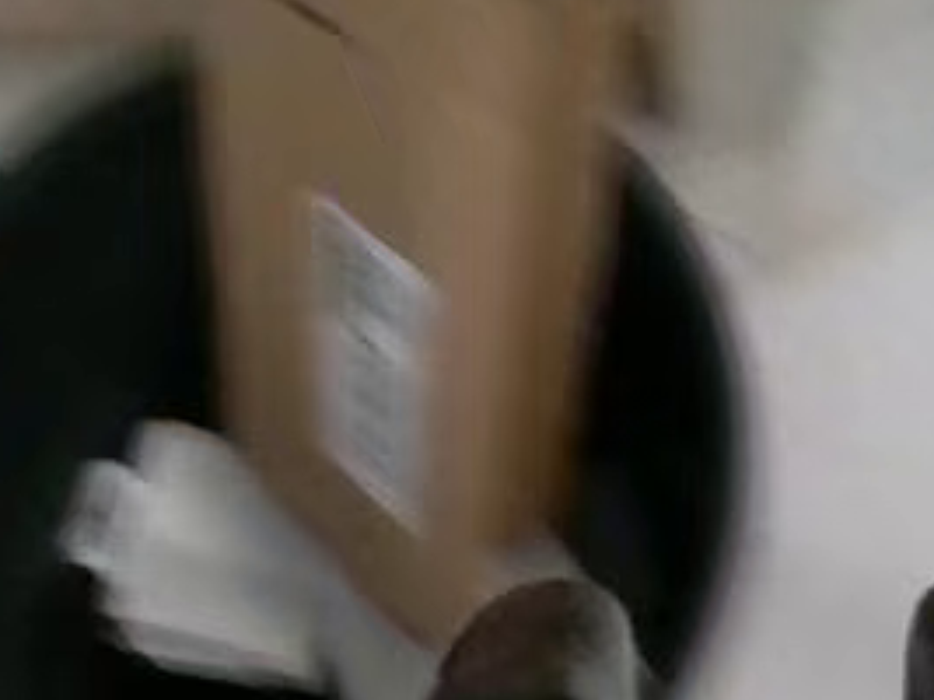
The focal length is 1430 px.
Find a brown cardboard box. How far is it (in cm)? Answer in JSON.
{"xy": [411, 57], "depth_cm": 33.7}
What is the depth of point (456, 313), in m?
0.386
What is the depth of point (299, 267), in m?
0.411
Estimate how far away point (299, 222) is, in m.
0.397
